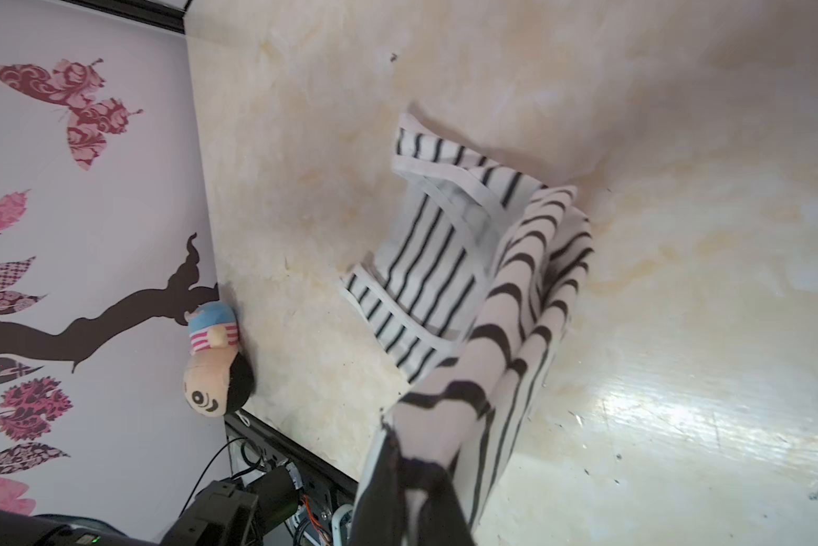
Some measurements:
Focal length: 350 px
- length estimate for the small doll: 16 cm
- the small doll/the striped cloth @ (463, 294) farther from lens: The small doll
